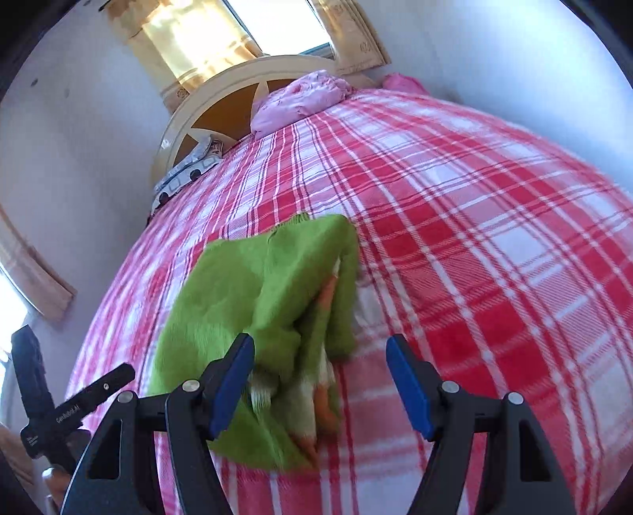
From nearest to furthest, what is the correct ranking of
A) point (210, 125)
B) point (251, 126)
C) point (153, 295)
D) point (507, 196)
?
point (507, 196)
point (153, 295)
point (251, 126)
point (210, 125)

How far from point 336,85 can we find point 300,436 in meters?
1.344

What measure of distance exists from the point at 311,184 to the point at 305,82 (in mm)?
1053

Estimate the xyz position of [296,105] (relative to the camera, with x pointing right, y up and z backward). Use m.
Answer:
(-0.112, 0.844, -1.022)

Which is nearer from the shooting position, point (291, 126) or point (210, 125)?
point (291, 126)

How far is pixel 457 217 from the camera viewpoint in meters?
0.226

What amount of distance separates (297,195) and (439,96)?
6.008 feet

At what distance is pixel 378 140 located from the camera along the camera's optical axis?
1.461 ft

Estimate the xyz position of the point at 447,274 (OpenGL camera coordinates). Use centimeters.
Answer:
(11.1, -0.2, -18.9)

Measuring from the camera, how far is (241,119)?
4.503 feet

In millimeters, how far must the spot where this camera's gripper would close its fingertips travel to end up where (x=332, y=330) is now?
53

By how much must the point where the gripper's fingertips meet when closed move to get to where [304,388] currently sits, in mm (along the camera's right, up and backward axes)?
(-10, -37, -14)

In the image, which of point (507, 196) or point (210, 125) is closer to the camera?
point (507, 196)

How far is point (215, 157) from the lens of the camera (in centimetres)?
129.2

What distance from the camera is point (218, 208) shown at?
59.7cm

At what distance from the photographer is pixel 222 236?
17.69 inches

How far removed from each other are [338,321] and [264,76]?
1.689 m

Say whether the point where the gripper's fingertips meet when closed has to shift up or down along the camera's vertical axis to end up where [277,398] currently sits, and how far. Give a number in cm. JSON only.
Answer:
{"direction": "down", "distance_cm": 4.7}

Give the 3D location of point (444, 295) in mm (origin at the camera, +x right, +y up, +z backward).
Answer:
(102, -19, -178)

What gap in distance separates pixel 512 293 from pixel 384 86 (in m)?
1.634

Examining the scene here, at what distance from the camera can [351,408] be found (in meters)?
0.151

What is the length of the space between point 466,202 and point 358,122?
0.519 meters

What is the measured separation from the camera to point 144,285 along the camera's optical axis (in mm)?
521

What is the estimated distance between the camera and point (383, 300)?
0.668 feet

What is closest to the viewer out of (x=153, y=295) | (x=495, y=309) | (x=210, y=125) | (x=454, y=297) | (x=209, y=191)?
(x=495, y=309)

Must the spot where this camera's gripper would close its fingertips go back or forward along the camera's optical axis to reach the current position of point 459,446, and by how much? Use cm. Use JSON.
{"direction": "back", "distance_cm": 8.5}

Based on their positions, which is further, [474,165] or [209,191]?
[209,191]
